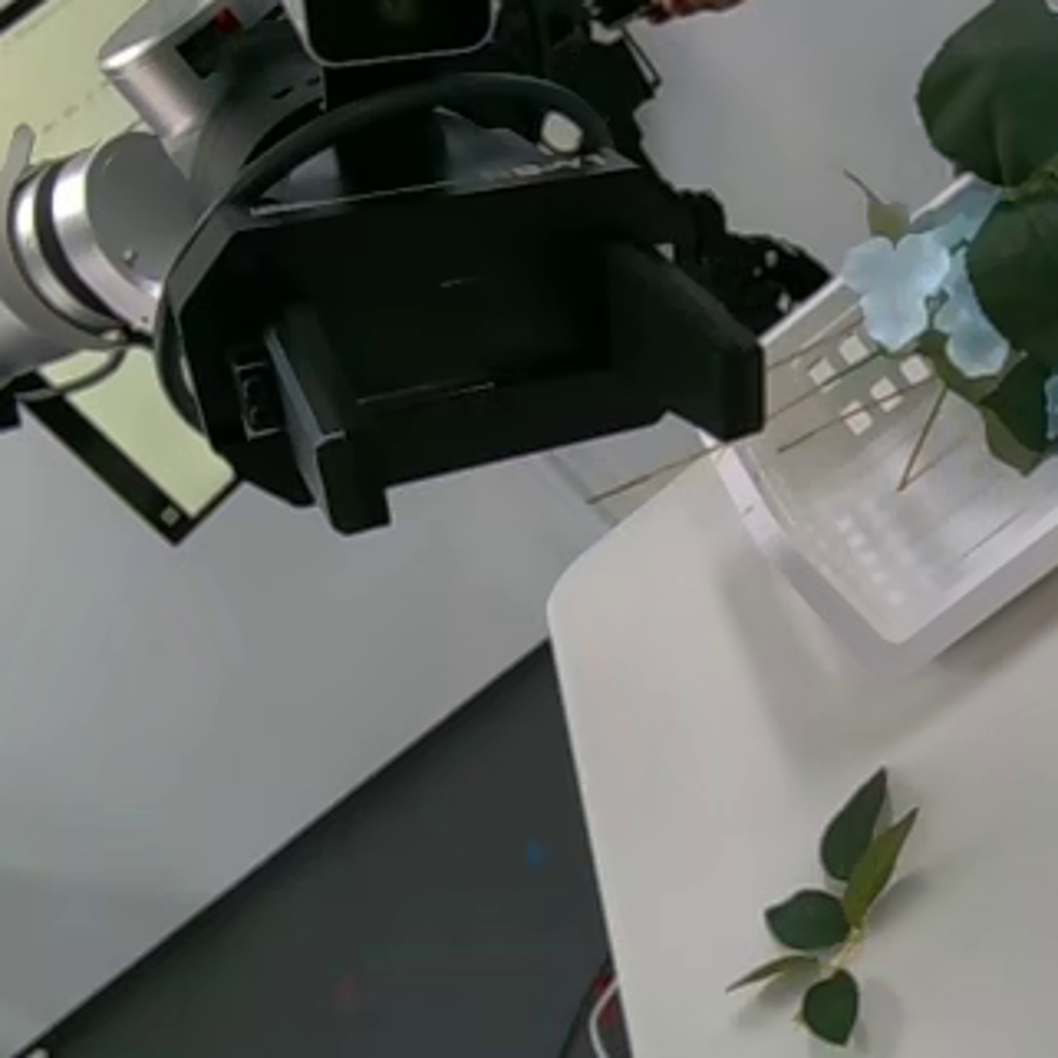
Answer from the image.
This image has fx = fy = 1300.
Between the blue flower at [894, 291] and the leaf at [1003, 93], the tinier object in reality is the blue flower.
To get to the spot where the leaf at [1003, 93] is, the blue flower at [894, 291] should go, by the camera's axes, 5.1 cm to the right, 9.4 cm up and 4.7 cm back.
